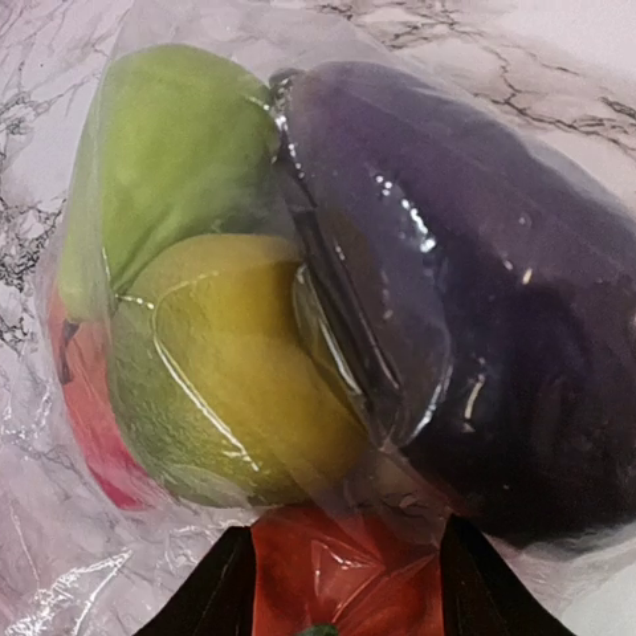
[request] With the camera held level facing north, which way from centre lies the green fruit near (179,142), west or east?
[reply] west
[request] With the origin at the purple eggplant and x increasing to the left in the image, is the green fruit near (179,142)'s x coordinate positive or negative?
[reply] positive
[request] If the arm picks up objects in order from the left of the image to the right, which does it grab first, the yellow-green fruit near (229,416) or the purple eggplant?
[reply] the yellow-green fruit
